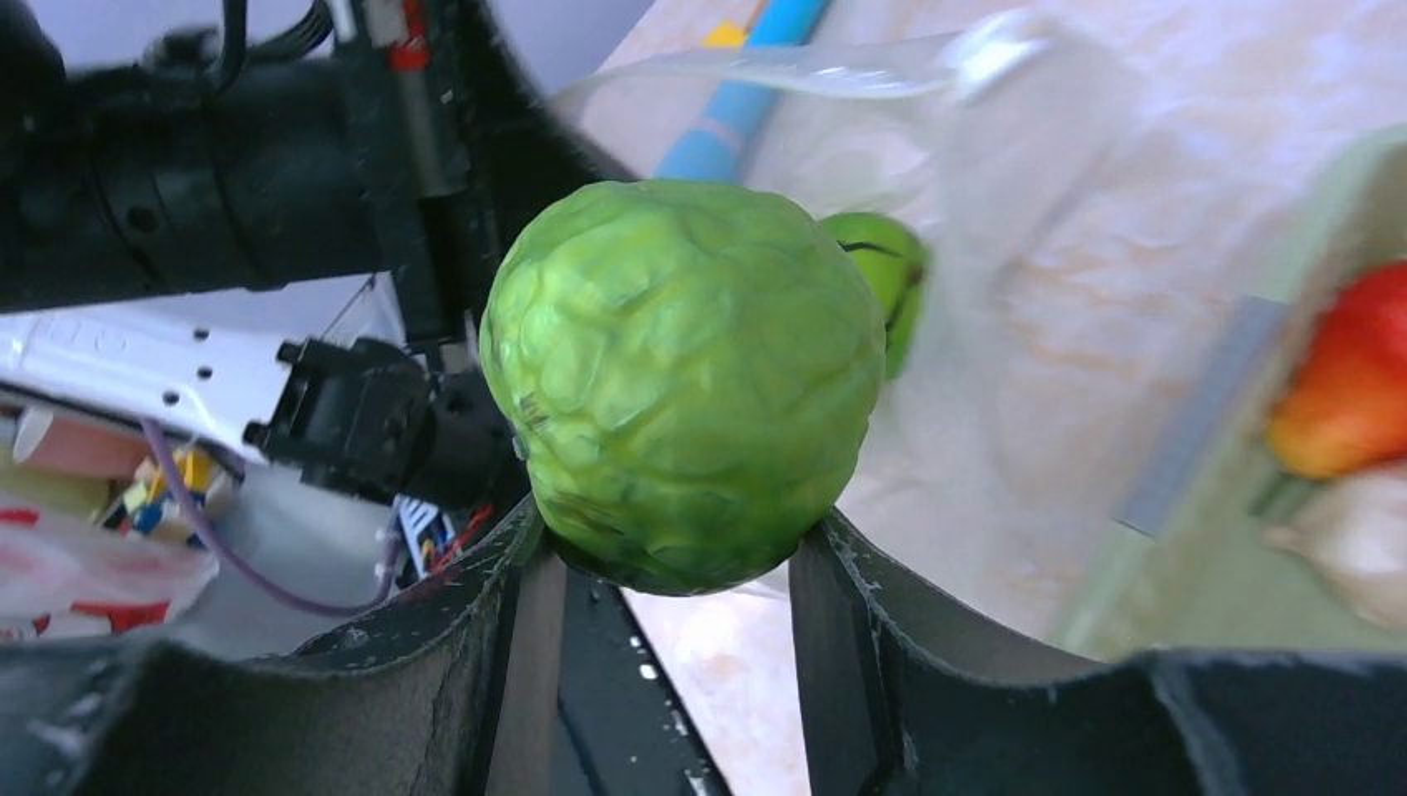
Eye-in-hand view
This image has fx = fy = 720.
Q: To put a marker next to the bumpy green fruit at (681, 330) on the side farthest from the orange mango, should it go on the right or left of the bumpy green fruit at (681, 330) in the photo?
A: left
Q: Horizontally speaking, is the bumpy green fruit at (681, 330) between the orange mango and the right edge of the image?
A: no
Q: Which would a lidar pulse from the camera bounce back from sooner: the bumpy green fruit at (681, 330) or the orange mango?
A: the bumpy green fruit
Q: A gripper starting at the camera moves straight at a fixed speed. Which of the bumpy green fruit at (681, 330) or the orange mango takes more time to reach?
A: the orange mango
